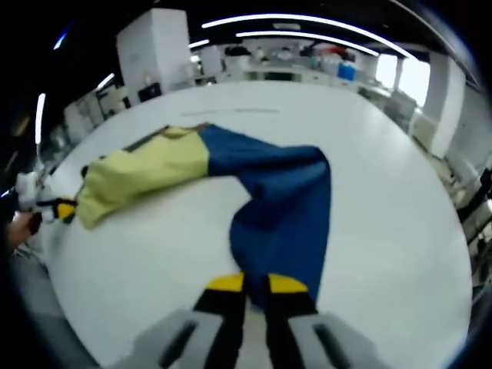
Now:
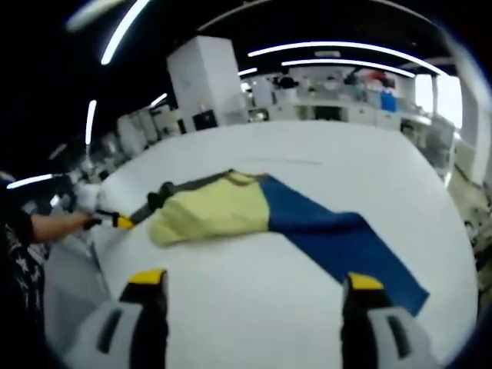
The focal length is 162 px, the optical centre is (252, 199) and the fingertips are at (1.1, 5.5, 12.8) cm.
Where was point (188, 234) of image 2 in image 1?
[114, 200]
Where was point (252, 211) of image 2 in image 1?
[189, 157]
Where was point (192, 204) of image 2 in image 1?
[117, 162]
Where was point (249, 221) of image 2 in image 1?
[186, 168]
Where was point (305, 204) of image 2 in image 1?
[251, 143]
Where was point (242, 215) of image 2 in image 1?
[177, 162]
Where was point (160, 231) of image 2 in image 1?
[85, 205]
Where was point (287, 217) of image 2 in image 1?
[230, 156]
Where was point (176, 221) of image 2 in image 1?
[100, 187]
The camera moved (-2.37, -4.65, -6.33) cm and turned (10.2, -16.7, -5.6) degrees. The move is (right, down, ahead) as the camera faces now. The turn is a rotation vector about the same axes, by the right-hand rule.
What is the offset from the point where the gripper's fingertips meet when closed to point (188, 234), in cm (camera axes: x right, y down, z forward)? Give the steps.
In image 1: (114, 200)
Lens distortion: too large to triangulate
Estimated depth ≈ 28.2 cm
Right of the camera ≈ -11.9 cm
Down from the camera ≈ 6.4 cm
From the fingertips = (right, down, depth) − fingertips = (-11.9, 6.4, 28.2) − (1.1, 5.5, 12.8) = (-13.0, 0.9, 15.4) cm
Would the fingertips close on that exact spot? no
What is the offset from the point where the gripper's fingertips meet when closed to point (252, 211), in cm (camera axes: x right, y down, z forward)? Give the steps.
In image 1: (189, 157)
Lens distortion: too large to triangulate
Estimated depth ≈ 31.4 cm
Right of the camera = (x − centre x) × depth ÷ focal length = (252 − 252) × 31.4 ÷ 162 = 0.0 cm
Down from the camera = (y − centre y) × depth ÷ focal length = (211 − 199) × 31.4 ÷ 162 = 2.3 cm
From the fingertips = (right, down, depth) − fingertips = (0.0, 2.3, 31.4) − (1.1, 5.5, 12.8) = (-1.1, -3.2, 18.6) cm
Would the fingertips close on that exact spot? no
